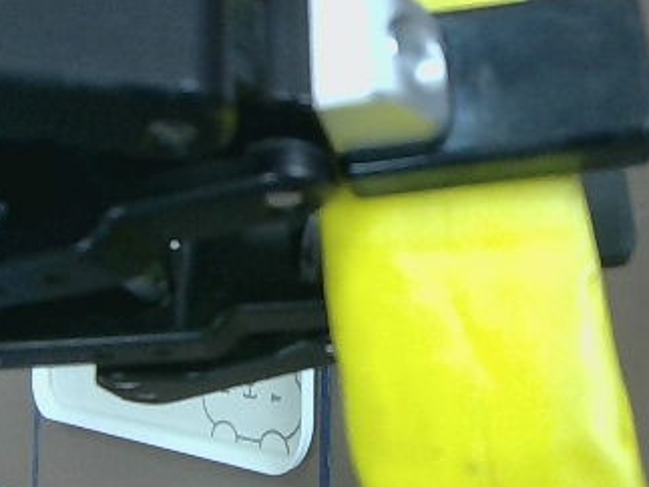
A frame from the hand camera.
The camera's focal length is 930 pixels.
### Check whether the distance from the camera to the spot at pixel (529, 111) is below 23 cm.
yes

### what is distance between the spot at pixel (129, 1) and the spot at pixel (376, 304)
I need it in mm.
58 mm

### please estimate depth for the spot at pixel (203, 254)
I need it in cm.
16.1 cm

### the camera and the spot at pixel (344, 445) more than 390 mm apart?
yes

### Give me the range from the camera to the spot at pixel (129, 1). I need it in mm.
88 mm

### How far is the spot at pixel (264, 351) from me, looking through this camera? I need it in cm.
18.5 cm

